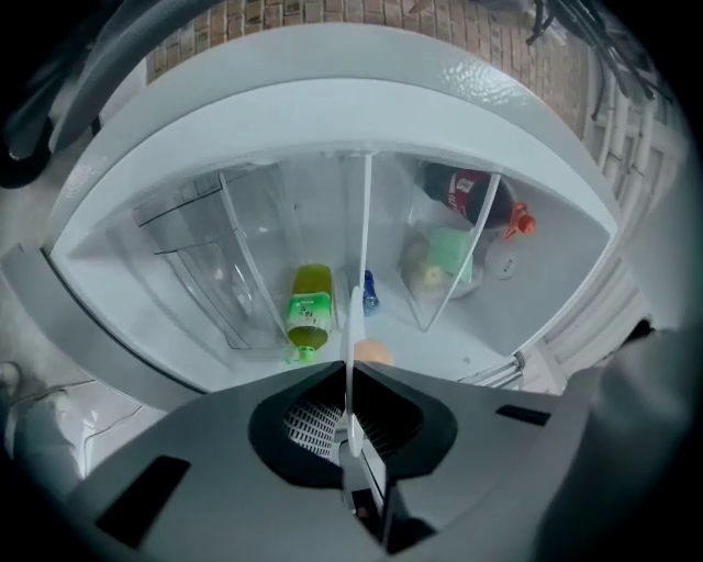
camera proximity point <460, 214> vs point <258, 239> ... Point <460, 214>
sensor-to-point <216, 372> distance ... 27.2 cm
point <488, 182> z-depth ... 19.6 cm
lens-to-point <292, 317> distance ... 35.1 cm
